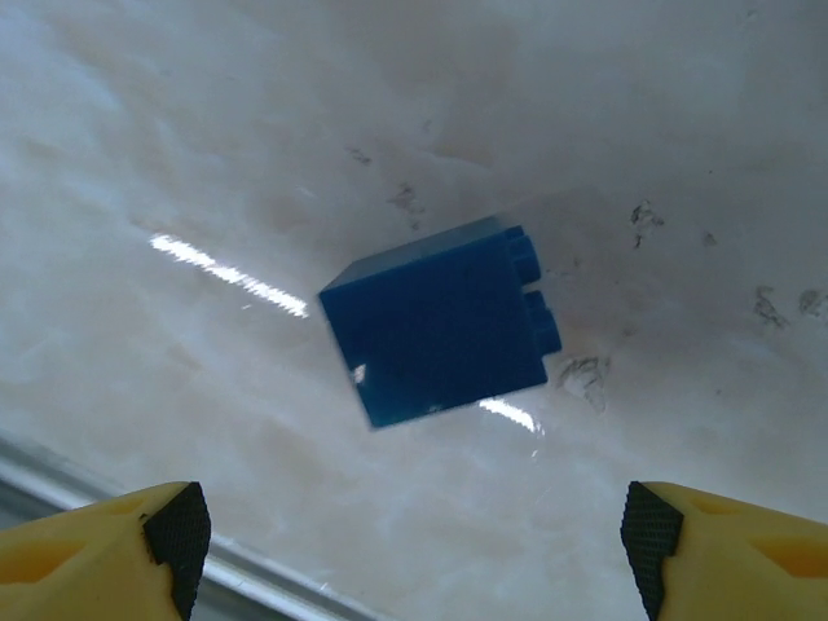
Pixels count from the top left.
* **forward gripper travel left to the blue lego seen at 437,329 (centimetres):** 2
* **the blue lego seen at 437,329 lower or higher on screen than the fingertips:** higher
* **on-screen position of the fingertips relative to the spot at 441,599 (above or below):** above
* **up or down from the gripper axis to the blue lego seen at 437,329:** up
